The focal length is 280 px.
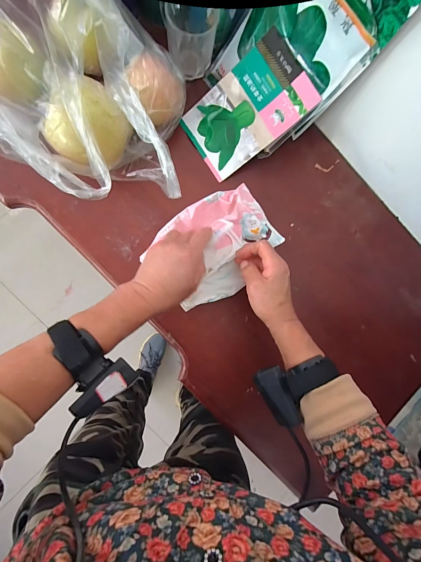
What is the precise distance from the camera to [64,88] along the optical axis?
30.3cm

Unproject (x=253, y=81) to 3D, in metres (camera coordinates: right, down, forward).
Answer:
(0.063, -0.294, 0.406)

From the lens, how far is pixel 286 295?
357mm

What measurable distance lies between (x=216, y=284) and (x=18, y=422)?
28.0 centimetres

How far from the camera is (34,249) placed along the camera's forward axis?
3.566 ft

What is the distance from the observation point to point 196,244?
0.353 metres

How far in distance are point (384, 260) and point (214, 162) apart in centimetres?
33.3

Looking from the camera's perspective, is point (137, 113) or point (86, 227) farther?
point (86, 227)

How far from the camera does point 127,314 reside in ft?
1.004

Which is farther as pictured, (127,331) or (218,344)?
(218,344)

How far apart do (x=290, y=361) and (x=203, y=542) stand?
0.202 meters

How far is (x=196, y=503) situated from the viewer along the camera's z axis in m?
0.210

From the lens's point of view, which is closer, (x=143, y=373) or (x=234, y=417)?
(x=234, y=417)

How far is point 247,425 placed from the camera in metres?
0.442

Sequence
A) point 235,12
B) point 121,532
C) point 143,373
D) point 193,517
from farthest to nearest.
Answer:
point 143,373 → point 235,12 → point 193,517 → point 121,532

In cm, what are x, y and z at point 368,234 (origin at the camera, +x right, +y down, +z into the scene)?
(27.0, -7.9, 47.3)

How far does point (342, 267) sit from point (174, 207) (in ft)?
0.977

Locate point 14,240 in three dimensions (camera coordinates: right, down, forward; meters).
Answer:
(-0.760, -0.158, 1.071)

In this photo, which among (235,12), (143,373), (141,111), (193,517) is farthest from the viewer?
(143,373)

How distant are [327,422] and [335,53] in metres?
0.443

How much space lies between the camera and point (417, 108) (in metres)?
0.347

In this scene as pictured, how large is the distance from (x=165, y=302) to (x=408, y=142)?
0.395 m

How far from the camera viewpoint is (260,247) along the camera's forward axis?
1.242ft
